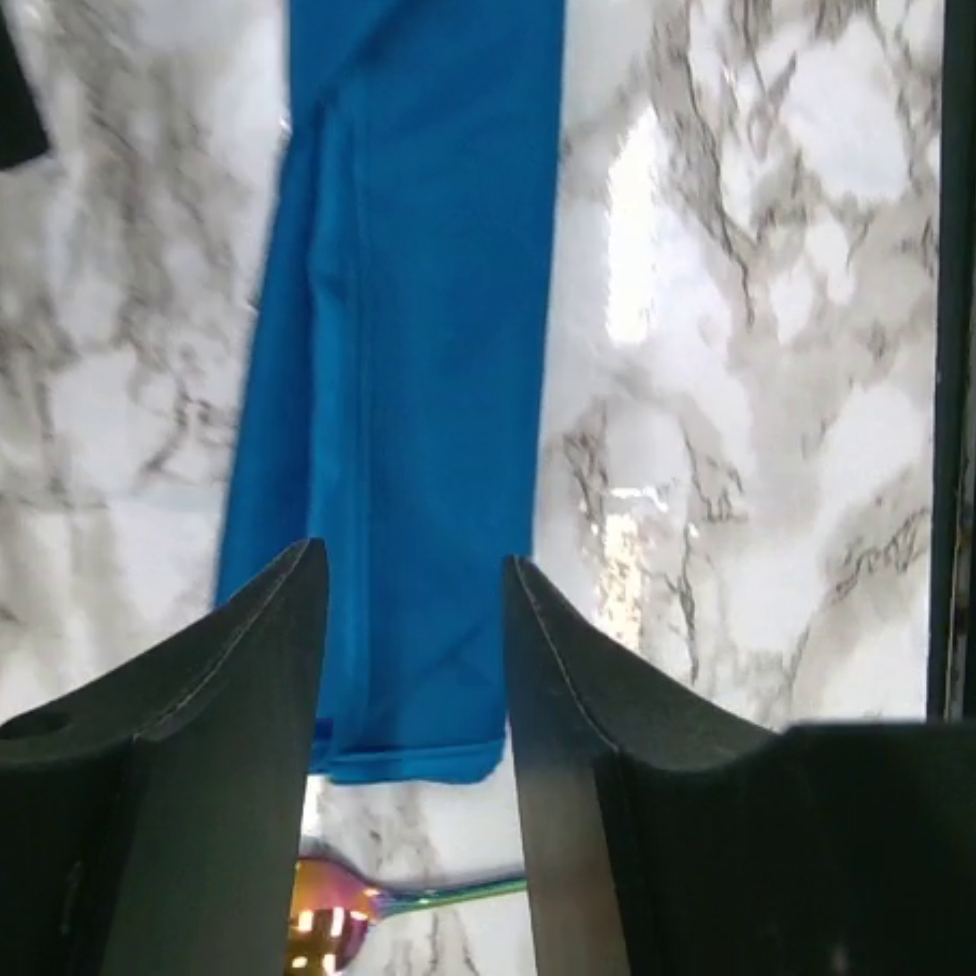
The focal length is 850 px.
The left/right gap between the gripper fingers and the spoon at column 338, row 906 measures 24mm to the left.
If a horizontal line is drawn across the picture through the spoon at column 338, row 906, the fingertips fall above it.
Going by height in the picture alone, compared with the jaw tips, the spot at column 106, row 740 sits lower.
